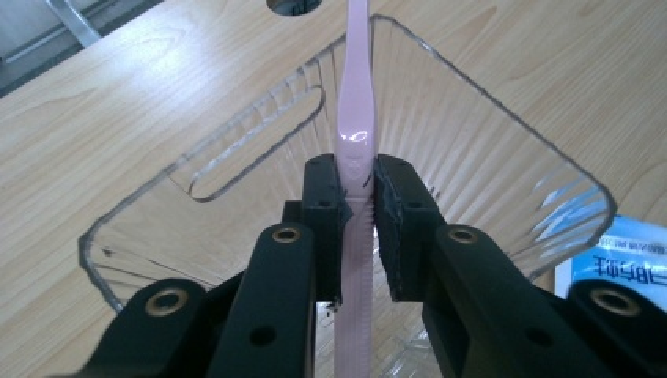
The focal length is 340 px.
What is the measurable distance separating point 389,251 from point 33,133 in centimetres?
28.0

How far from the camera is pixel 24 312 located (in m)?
0.19

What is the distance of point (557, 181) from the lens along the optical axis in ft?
0.67

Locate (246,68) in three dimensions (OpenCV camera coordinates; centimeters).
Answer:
(-6.6, -9.1, 25.6)

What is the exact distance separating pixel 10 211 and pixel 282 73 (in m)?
0.20

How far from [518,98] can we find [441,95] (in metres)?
0.05

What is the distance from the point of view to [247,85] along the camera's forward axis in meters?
0.25

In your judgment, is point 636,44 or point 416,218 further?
point 636,44

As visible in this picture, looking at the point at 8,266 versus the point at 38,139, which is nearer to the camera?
the point at 8,266

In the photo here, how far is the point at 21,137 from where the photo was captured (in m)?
0.24

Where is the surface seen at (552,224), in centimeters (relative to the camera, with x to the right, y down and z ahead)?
(12.5, 2.0, 19.3)

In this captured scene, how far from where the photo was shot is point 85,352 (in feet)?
0.59

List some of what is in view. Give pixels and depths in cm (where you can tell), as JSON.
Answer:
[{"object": "clear plastic cup", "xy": [504, 118]}, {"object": "pink toothbrush", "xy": [354, 118], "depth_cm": 9.5}]

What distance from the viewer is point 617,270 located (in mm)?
168

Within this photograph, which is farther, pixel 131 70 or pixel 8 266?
pixel 131 70

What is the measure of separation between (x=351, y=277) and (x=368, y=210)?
0.068 feet

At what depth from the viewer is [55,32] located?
1179 millimetres

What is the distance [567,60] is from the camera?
0.801 ft
